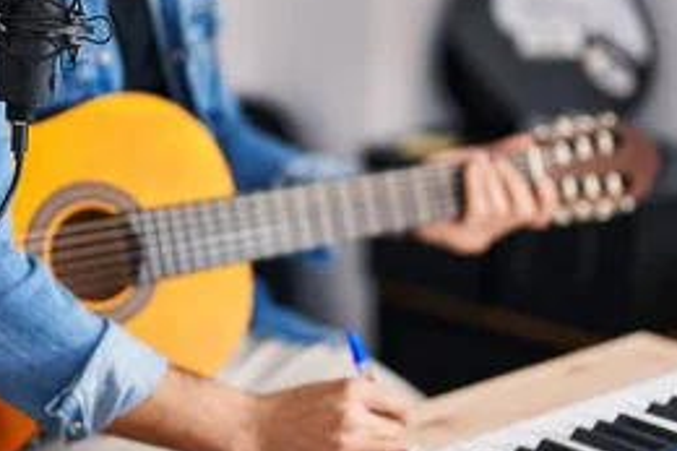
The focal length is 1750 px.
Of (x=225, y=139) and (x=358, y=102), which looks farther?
(x=358, y=102)

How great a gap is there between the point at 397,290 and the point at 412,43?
477 millimetres

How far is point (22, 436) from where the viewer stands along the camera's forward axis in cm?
182

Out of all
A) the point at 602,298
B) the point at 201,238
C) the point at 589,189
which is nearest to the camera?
the point at 201,238

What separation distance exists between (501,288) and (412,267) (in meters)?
0.21

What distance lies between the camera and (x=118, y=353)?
1707 millimetres

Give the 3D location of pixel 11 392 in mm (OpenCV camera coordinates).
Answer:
(-320, 163, 1716)

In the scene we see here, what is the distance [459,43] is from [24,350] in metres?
1.72

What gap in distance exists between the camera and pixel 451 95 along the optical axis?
339cm

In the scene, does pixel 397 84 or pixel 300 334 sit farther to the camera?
pixel 397 84

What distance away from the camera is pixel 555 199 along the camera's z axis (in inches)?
90.9

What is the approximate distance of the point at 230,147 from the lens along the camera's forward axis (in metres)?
2.39

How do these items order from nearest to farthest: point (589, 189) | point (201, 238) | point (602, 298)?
point (201, 238), point (589, 189), point (602, 298)

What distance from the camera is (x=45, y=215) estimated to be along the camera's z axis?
6.03 ft

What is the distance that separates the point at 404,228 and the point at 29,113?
1.17 meters

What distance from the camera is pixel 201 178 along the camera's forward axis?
201cm

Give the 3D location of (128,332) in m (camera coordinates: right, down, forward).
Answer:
(-0.23, 0.11, 1.89)

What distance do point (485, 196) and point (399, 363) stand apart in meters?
1.10

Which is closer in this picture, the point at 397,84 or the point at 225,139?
the point at 225,139

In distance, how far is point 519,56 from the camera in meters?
3.26

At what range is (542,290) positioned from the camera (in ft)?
9.92

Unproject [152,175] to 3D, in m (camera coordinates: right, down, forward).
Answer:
(-0.21, -0.06, 1.95)

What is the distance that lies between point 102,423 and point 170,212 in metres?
0.32
